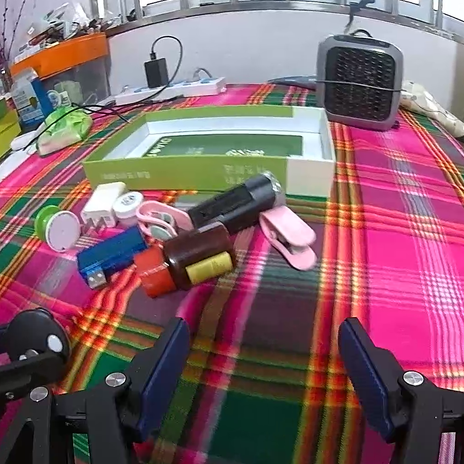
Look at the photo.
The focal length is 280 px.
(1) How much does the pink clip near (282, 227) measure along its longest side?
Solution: 1.8 in
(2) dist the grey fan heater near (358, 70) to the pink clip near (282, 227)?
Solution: 10.7 in
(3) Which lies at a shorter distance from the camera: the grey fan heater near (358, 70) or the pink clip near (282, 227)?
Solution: the pink clip
